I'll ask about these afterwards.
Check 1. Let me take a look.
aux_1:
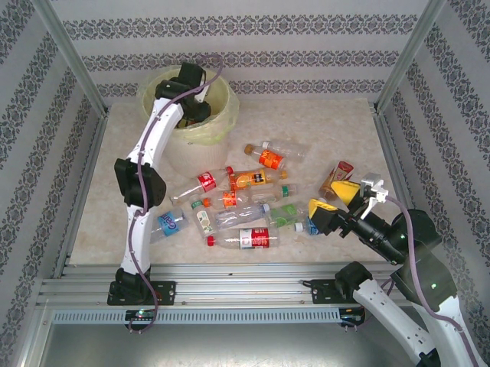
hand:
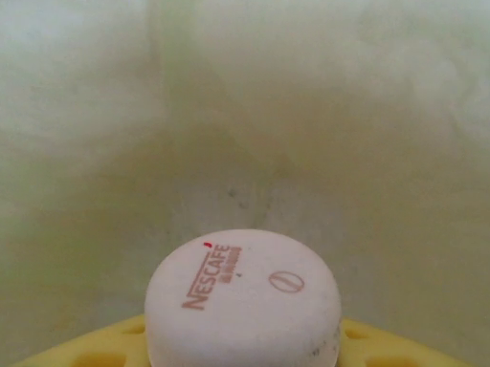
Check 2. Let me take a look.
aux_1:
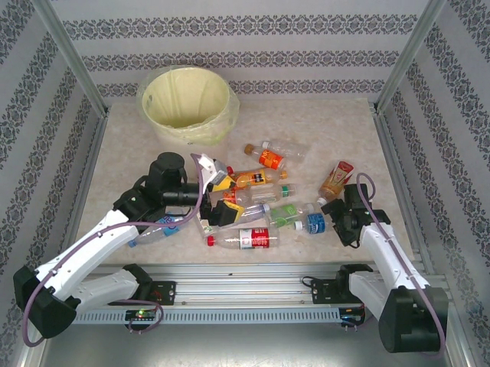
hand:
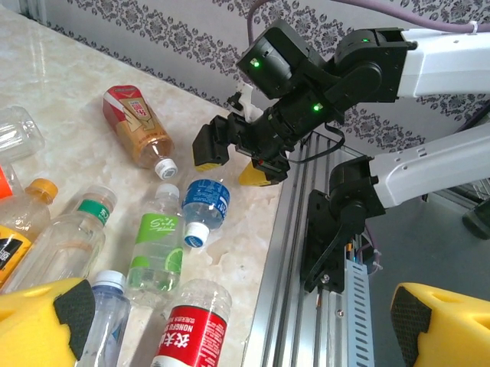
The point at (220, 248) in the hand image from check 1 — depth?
7.8 cm

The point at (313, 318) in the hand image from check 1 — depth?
6.3 cm

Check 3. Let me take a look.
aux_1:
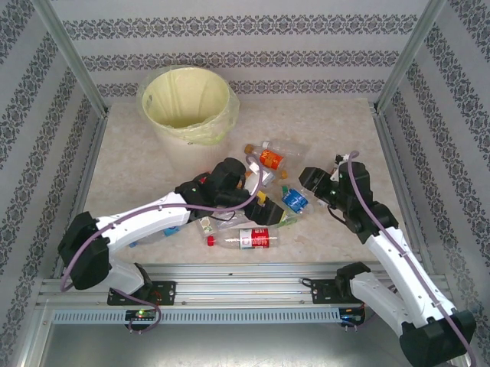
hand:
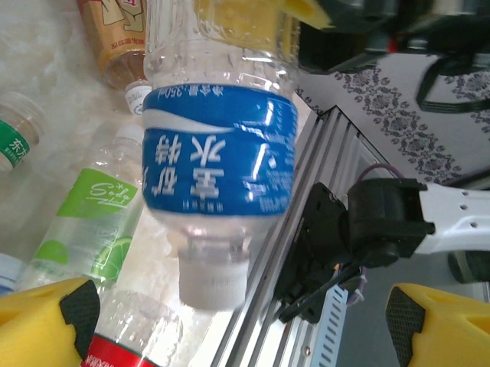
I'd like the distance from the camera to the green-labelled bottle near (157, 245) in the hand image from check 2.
34.1 cm

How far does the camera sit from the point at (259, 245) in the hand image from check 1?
7.9 cm

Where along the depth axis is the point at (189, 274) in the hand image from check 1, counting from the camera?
7.2 cm

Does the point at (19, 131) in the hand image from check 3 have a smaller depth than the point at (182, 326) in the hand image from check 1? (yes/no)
no

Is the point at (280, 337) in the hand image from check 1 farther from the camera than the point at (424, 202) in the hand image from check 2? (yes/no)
no

